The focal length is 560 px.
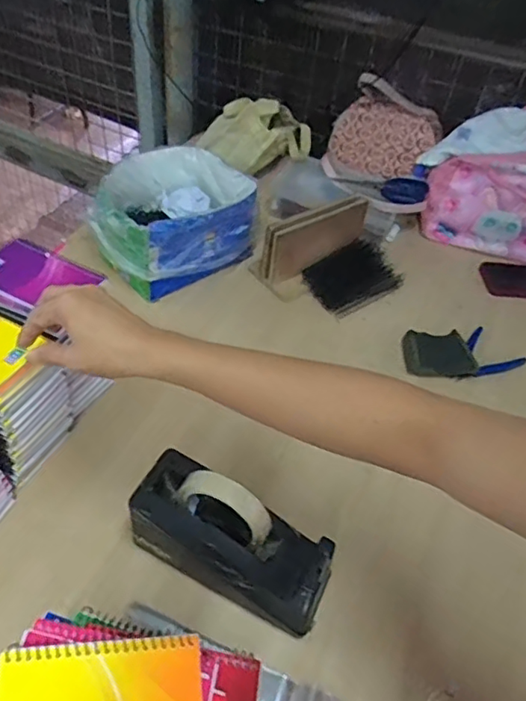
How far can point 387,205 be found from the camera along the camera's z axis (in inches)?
42.62

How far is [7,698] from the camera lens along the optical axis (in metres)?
0.36

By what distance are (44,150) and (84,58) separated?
0.37 meters

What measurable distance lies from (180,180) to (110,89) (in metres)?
0.59

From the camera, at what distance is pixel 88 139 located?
155.8 cm

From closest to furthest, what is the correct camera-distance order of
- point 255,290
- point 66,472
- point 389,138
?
point 66,472, point 255,290, point 389,138

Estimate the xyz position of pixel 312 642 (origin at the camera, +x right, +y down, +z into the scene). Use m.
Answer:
(0.048, 0.287, 0.565)

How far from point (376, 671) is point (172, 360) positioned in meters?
0.38

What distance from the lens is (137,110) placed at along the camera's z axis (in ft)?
4.55

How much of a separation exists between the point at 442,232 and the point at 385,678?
2.688ft

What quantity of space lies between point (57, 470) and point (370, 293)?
0.59 m

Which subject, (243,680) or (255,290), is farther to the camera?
(255,290)

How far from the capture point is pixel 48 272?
0.62 m

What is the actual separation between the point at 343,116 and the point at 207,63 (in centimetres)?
38.7

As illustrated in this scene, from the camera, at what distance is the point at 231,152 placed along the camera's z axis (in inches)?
44.06

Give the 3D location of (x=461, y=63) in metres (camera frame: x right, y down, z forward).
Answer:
(0.401, -0.581, 1.126)

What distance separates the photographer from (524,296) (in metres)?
1.03

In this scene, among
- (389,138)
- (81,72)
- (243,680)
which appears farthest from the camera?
(81,72)

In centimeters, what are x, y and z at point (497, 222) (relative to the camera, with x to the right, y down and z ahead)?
(44.4, -24.5, 107.4)

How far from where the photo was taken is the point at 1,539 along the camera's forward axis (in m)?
0.65

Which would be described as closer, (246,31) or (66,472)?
(66,472)

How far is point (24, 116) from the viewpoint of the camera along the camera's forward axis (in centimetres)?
163.4

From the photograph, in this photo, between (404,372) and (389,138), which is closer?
(404,372)
